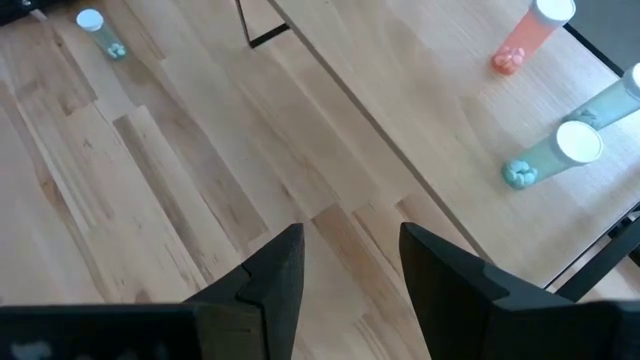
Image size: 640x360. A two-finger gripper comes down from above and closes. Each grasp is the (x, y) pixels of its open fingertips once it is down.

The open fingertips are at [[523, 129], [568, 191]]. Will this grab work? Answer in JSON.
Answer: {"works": true}

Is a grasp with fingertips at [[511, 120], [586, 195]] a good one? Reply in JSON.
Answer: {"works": true}

